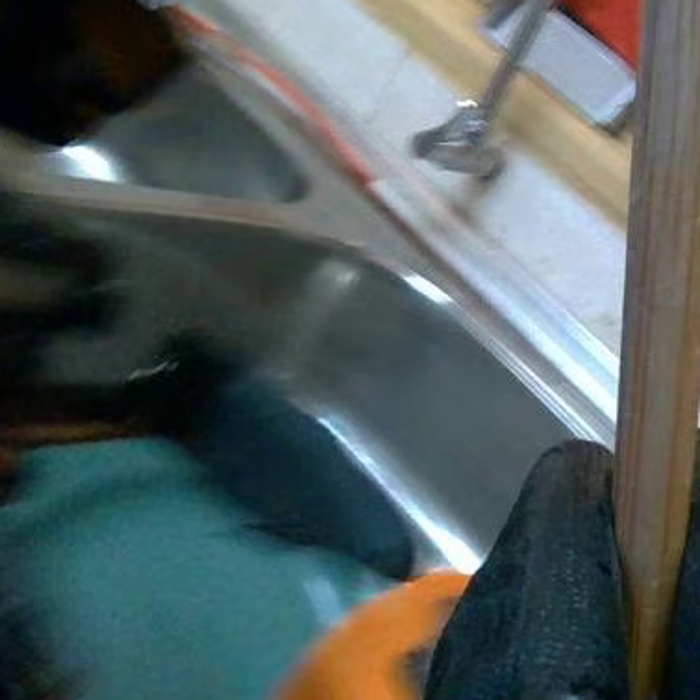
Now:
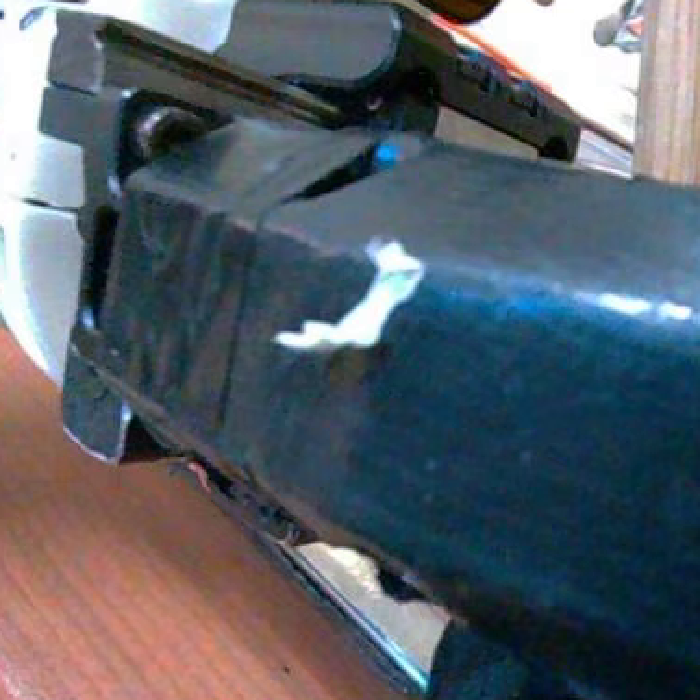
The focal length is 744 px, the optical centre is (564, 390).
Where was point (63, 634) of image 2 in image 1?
out of view
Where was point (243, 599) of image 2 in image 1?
out of view
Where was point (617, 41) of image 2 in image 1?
[431, 156]
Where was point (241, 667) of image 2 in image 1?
out of view
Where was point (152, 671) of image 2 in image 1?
out of view
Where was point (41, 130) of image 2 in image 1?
out of view
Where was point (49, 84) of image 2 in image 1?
out of view
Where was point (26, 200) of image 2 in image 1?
out of view
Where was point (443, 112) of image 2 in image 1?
out of view
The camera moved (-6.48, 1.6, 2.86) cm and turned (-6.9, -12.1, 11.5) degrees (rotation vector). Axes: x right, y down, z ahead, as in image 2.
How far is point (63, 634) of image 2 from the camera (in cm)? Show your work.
Match in image 1: out of view, so can't triangulate
Depth by eye ≈ 16.9 cm
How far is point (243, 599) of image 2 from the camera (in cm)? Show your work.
Match in image 1: out of view, so can't triangulate
Depth by eye ≈ 19.1 cm
